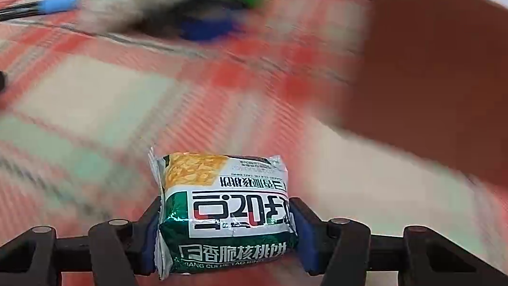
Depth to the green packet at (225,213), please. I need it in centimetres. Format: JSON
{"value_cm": 11.7}

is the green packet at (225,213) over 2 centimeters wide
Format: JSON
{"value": true}

